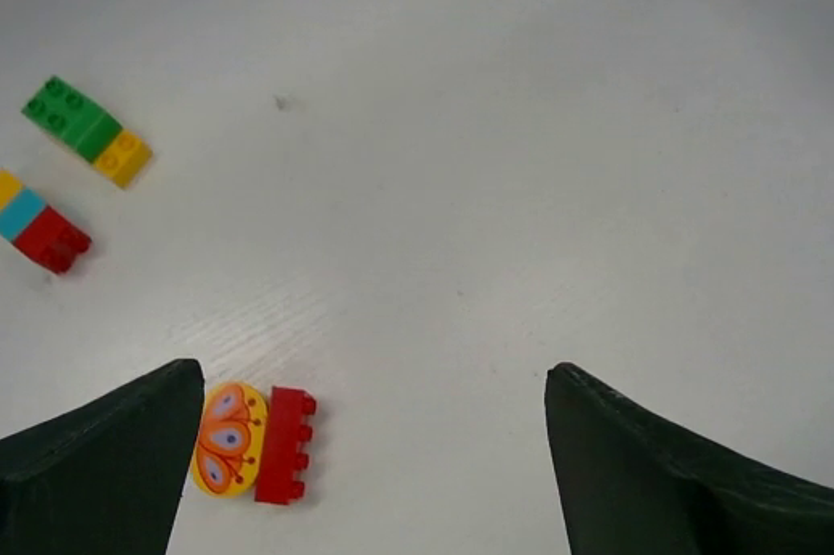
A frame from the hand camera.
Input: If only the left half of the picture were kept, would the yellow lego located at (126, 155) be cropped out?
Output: No.
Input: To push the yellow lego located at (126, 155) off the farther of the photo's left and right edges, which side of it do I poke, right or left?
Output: Left.
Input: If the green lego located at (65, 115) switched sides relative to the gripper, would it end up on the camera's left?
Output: No.
